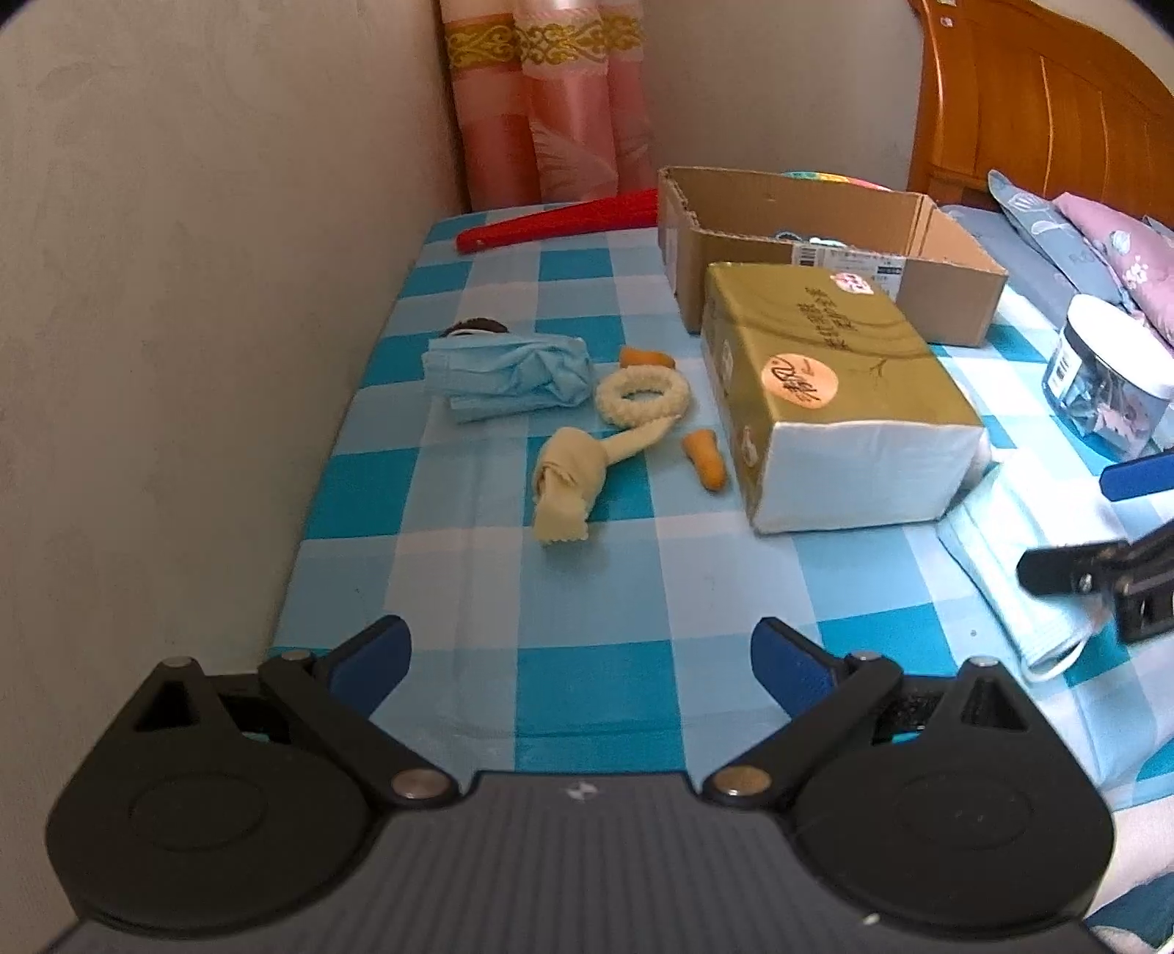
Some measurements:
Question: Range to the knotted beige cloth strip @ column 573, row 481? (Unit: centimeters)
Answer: Somewhere near 21.4 cm.

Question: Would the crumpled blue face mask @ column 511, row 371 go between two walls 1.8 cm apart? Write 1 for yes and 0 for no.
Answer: 0

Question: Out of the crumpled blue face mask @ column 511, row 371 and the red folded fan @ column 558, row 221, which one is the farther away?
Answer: The red folded fan, I'd say.

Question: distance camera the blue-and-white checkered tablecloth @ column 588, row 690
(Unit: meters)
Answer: Roughly 0.181 m from the viewpoint.

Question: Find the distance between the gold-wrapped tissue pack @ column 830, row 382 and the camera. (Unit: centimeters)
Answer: Estimated at 18.8 cm.

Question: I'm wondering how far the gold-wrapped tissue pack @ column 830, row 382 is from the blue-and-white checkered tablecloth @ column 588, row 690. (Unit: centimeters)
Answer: My estimate is 14.3 cm.

